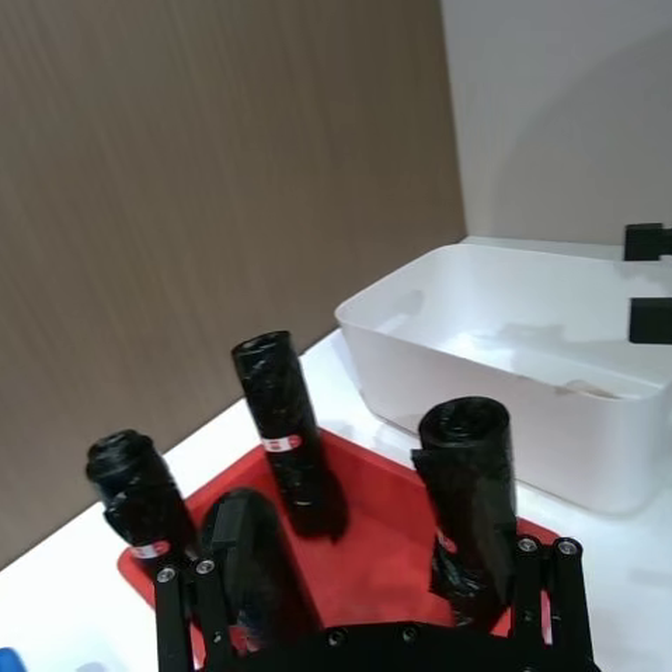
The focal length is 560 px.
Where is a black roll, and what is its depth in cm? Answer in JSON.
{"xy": [267, 362], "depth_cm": 38.3}
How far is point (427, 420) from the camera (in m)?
0.282
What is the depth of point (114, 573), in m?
0.453
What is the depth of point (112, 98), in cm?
48.7
